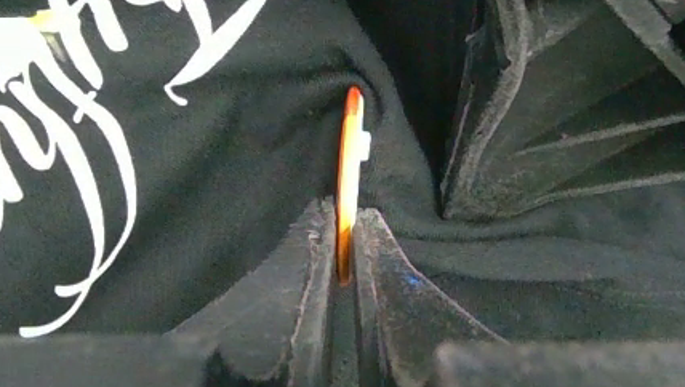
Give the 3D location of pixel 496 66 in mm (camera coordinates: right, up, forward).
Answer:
(30, 25, 132)

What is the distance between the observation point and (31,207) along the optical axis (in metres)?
0.158

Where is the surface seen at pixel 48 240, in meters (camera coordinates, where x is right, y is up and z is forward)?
(-0.067, -0.011, 0.160)

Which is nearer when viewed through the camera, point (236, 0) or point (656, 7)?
point (656, 7)

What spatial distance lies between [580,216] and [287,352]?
155 mm

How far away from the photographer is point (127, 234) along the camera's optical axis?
0.545ft

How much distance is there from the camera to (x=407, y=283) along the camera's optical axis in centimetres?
10.0

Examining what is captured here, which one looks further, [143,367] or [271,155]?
[271,155]

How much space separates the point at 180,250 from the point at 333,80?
5.7 cm

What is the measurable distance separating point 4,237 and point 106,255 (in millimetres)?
22

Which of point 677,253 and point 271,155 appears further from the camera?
point 677,253

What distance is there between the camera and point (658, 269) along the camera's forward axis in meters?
0.219

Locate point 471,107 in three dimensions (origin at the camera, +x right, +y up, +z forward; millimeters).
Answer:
(30, 20, 159)

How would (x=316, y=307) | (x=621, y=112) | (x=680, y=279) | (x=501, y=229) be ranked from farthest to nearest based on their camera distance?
(x=680, y=279)
(x=501, y=229)
(x=621, y=112)
(x=316, y=307)

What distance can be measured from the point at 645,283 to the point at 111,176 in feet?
0.534

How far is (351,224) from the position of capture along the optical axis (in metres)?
0.137

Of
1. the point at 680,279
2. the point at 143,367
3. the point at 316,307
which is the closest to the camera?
the point at 143,367

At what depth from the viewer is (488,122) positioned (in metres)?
0.143

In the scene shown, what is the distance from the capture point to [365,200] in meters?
0.178

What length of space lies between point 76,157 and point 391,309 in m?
0.100

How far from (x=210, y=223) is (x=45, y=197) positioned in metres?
0.038

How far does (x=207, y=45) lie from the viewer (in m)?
0.165

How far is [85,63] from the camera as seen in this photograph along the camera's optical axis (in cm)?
15.7
